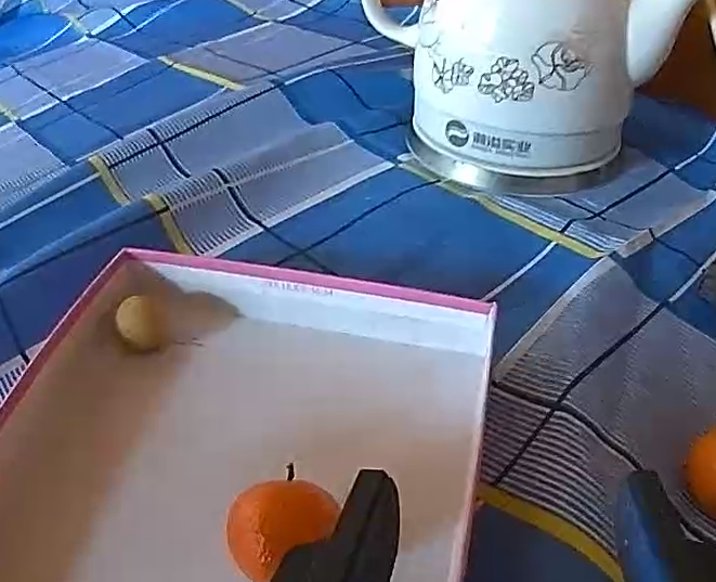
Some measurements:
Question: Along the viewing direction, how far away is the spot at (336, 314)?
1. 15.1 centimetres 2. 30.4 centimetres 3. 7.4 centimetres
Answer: 2

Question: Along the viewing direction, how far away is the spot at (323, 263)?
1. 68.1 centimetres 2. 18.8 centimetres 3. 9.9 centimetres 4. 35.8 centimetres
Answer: 4

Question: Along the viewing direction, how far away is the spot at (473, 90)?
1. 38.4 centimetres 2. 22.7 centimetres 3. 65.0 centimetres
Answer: 1

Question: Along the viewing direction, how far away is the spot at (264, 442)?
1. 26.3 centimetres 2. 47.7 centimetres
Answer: 1

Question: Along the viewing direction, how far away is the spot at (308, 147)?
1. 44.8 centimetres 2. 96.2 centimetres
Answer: 1

